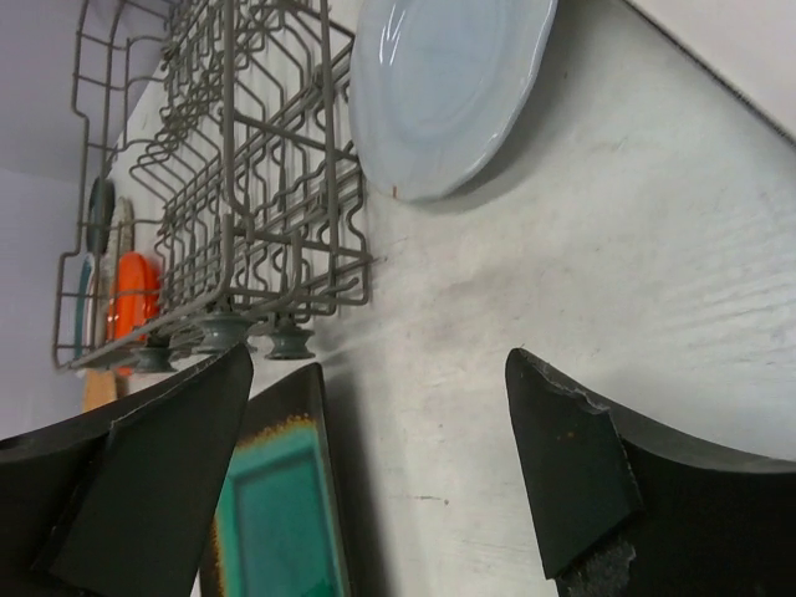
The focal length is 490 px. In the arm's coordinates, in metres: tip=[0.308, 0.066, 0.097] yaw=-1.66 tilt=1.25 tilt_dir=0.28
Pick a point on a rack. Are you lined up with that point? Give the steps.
Rack: pixel (250, 154)
Going straight down, the gripper lands at: (523, 371)
Error right in the image ≈ -0.244 m
Error up in the image ≈ 0.187 m
Image right, in the arm's axes = (cos(yaw), sin(yaw)) = (cos(-1.66), sin(-1.66)) = (-0.089, -0.996)
Image up, in the arm's axes = (-sin(yaw), cos(yaw)) = (0.996, -0.089)
Move = error right × image right + error up × image up = -0.244 × (-0.089, -0.996) + 0.187 × (0.996, -0.089) = (0.208, 0.226) m
New position = tip + move = (0.308, 0.066) + (0.208, 0.226) = (0.516, 0.292) m
Distance to move = √(0.208² + 0.226²) = 0.307 m
Lined up (within 0.02 m)? 0.307 ≥ 0.02, so no
